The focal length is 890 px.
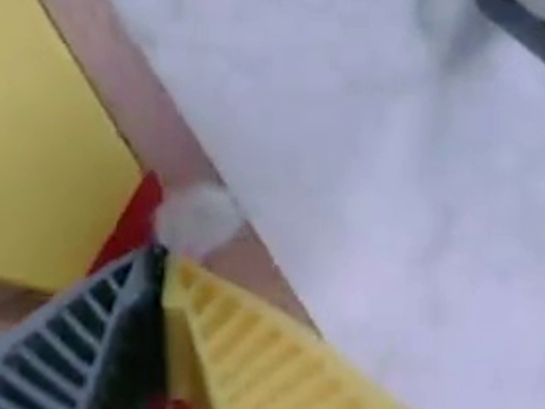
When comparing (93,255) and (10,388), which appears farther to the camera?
(93,255)

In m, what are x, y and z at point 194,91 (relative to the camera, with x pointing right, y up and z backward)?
(-0.013, 0.019, -0.151)

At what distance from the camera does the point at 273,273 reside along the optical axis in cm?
14.2

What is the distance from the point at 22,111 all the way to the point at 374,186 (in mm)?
60

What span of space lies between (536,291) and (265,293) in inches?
1.90

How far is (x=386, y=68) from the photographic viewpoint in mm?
157

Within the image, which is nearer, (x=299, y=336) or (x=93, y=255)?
(x=299, y=336)

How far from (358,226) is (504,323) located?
1.15 inches

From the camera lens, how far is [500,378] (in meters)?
0.156

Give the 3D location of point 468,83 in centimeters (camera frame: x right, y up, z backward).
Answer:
(3.5, 2.1, -15.9)

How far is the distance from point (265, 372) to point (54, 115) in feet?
0.187

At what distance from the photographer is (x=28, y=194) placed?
0.137 metres

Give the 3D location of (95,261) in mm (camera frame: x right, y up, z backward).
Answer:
(-27, -9, -138)

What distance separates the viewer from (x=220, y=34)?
153mm

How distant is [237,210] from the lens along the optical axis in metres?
0.143

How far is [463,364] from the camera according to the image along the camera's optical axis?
0.508 ft

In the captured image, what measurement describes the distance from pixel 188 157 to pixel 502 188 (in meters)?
0.056

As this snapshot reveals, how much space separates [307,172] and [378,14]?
0.031 m

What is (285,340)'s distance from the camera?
0.112 m

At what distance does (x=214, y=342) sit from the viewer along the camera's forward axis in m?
0.112
